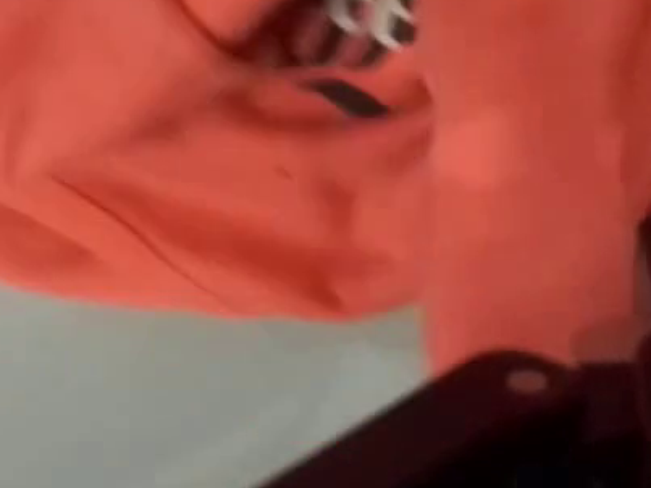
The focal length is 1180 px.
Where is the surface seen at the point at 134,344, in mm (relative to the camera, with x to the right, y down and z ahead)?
(-57, 30, 377)

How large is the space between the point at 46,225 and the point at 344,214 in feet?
0.254

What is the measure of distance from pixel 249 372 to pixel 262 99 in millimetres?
109

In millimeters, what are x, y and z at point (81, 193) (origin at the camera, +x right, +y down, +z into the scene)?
(-62, -14, 317)

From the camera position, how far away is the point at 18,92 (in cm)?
30.5

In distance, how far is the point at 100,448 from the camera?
0.408m

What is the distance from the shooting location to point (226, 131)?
30.2 cm

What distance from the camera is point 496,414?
11.5 centimetres

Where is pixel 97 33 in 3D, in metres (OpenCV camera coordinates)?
(-0.054, -0.051, 0.291)

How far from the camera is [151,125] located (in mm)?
305

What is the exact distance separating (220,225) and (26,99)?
58 millimetres

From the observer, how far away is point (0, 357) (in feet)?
1.260

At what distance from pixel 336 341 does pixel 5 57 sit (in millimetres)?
132

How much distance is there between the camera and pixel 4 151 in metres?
0.312

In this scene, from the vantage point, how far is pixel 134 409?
1.295 feet

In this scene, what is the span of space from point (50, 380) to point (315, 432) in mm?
85

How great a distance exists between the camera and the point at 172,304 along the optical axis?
32.5 cm

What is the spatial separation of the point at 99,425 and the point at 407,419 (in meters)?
0.299
